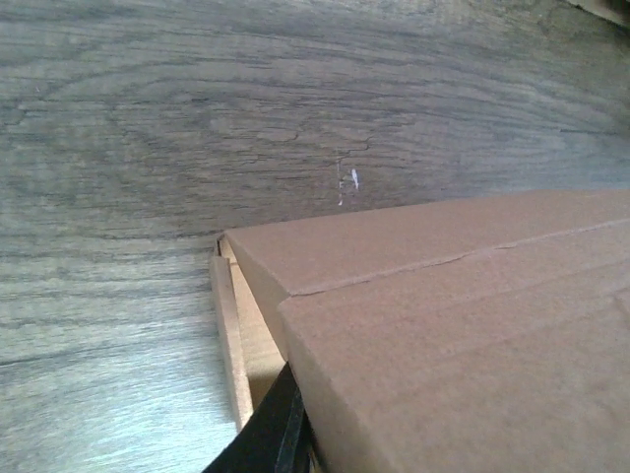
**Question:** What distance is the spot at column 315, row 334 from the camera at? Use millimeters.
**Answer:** I'd say 72 millimeters.

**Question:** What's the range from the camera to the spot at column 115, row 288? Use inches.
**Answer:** Somewhere near 7 inches.

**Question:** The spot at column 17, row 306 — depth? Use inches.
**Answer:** I'd say 6 inches.

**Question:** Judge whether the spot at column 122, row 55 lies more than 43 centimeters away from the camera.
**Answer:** Nope.

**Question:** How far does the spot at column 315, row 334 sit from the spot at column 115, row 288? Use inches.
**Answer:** They're about 6 inches apart.

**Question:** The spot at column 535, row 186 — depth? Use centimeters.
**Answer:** Approximately 29 centimeters.

